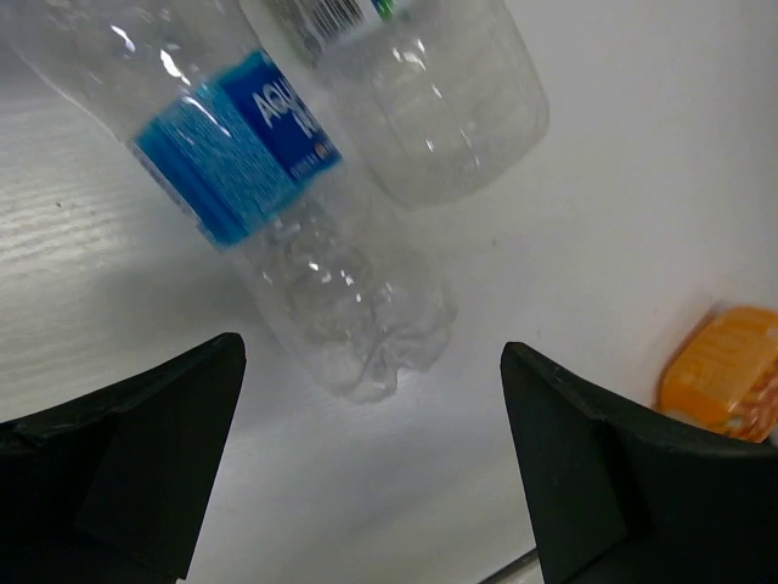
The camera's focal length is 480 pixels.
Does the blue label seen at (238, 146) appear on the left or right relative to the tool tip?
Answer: Left
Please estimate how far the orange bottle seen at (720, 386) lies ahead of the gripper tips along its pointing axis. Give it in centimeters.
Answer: 6.2 centimeters
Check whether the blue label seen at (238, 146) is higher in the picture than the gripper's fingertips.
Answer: Yes
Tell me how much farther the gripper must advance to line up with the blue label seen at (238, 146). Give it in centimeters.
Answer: 4.4 centimeters
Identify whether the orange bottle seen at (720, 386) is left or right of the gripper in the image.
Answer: Right
